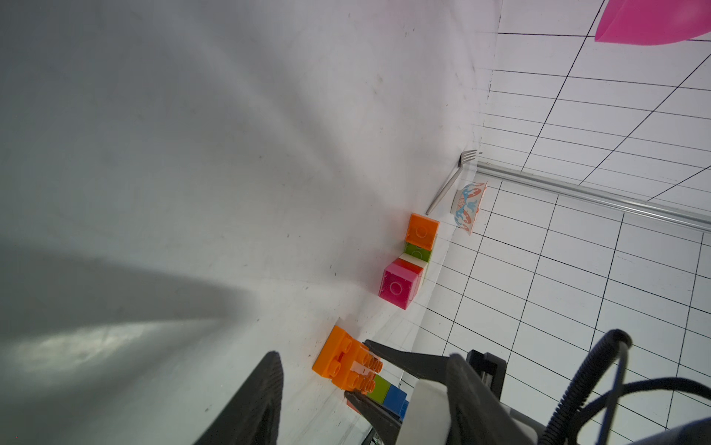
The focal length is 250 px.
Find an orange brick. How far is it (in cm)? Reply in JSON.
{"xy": [423, 226], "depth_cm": 28.3}
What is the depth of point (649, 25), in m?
0.251
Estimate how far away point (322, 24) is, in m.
0.091
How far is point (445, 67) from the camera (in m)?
0.235
